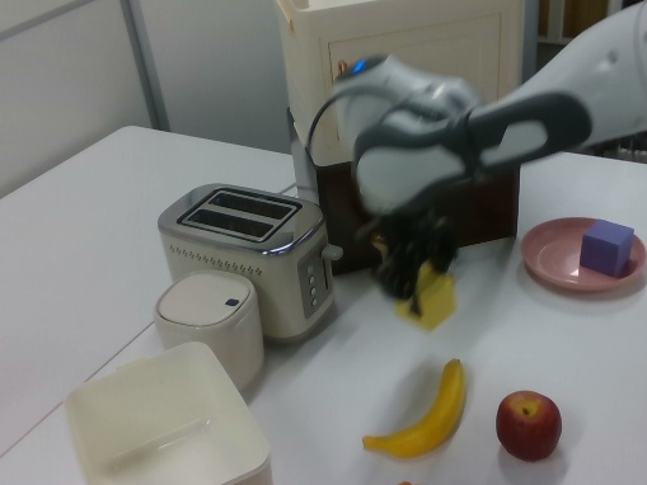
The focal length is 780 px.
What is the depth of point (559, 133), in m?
0.678
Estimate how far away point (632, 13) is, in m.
0.659
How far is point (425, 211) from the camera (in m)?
0.958
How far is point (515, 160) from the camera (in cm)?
71.0
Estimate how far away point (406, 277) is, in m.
1.012
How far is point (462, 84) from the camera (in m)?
0.847
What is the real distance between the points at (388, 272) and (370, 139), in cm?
24.3
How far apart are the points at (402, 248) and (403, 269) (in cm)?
3.2
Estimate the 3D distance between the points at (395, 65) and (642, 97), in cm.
29.9
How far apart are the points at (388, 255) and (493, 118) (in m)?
0.334
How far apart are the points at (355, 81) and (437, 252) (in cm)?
27.6
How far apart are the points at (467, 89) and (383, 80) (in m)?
0.092
